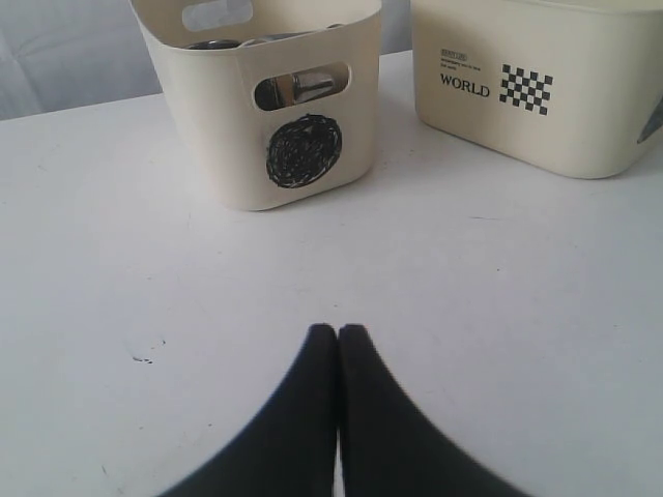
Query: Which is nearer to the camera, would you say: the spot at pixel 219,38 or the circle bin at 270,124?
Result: the circle bin at 270,124
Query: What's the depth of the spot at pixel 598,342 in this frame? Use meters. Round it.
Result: 0.30 m
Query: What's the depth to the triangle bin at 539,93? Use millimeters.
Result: 414 mm
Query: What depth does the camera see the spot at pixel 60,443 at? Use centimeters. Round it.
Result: 27 cm
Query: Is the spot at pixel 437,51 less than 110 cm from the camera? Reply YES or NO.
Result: YES
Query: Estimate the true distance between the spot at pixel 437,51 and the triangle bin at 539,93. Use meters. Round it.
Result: 0.10 m
